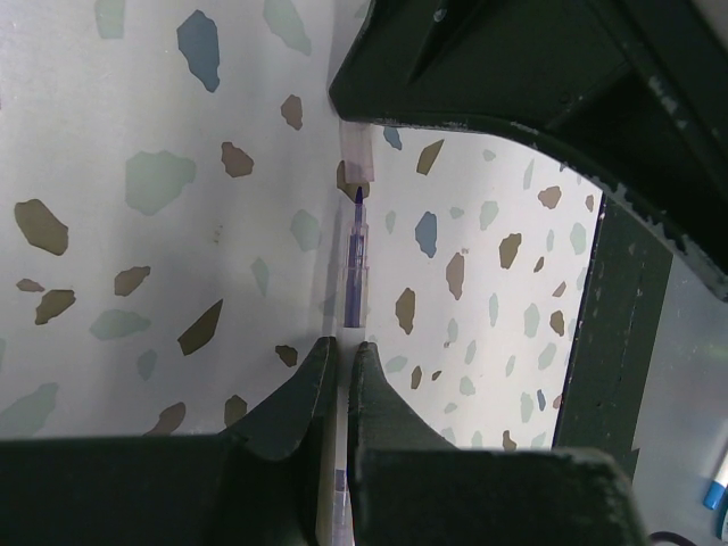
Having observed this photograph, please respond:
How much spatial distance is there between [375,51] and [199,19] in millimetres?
48

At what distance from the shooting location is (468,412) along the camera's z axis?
8.59 inches

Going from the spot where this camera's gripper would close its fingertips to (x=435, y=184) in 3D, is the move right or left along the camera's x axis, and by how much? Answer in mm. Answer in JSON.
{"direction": "right", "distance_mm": 34}

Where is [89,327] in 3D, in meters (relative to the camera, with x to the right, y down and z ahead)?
(-0.073, 0.013, 0.114)

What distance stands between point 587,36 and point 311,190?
9.1cm

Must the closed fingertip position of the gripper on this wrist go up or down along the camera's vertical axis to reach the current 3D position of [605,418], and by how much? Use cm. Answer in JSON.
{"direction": "down", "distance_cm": 7.5}

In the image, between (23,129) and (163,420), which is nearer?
(23,129)

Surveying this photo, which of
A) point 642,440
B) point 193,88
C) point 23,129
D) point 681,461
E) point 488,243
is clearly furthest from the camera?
point 681,461

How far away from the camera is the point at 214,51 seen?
12.1 cm

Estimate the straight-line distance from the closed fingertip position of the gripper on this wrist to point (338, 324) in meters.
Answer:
0.013

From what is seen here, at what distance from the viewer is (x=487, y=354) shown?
0.220 metres

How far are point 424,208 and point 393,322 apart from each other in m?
0.047

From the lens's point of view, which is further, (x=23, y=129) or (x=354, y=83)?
(x=354, y=83)

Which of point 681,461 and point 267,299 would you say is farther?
point 681,461

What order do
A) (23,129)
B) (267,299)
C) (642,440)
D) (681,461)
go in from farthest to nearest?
(681,461) → (642,440) → (267,299) → (23,129)

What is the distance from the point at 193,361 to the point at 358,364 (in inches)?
2.03

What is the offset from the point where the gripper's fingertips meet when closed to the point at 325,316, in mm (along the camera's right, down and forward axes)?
(-8, -10, 10)

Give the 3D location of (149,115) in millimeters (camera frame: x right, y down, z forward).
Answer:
(-58, -42, 114)

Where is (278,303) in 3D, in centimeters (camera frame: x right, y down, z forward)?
(-3.1, 0.9, 14.5)

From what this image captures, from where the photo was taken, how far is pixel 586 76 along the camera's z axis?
0.255ft

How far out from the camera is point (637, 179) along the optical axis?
68 mm

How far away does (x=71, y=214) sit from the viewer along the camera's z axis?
10.7 centimetres

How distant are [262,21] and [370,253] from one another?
0.269 feet

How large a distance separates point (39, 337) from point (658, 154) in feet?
0.448

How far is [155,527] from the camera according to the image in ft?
0.097

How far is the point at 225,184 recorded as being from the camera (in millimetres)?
129

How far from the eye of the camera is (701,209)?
0.065 metres
